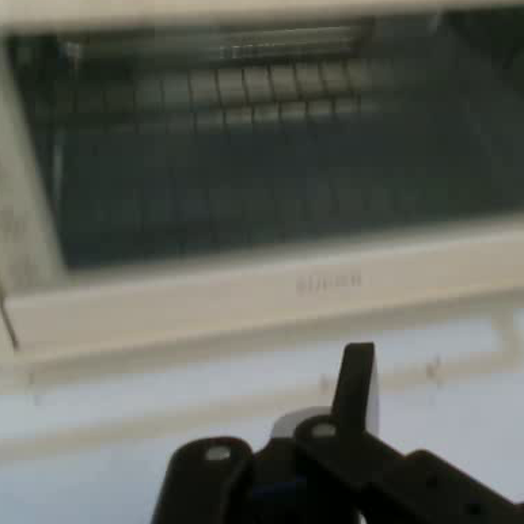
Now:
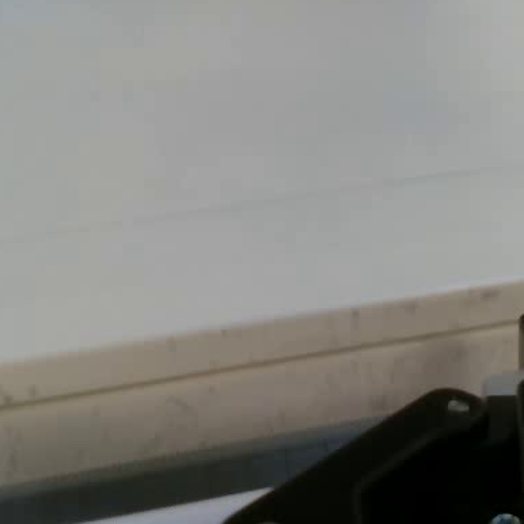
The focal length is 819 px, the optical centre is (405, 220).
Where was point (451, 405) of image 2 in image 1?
on the gripper
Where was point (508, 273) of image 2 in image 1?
out of view
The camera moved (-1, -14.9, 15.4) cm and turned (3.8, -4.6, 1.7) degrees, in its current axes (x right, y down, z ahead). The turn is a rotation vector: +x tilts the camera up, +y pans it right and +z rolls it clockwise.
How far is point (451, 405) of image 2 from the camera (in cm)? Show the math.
Same point in image 1: it moves with the camera, so can't triangulate
Depth ≈ 13.5 cm
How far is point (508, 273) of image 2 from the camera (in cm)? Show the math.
Same point in image 1: out of view, so can't triangulate
Depth ≈ 23.1 cm
